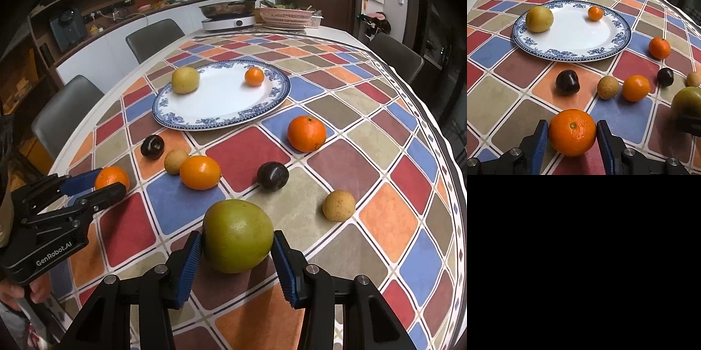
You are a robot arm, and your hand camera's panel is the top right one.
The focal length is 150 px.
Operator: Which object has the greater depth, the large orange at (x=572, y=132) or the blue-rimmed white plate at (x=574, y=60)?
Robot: The blue-rimmed white plate.
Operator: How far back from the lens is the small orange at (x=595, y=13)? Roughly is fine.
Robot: 11in.
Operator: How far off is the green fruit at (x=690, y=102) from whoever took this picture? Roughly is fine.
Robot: 5in.
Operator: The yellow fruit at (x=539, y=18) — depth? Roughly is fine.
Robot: 9in.
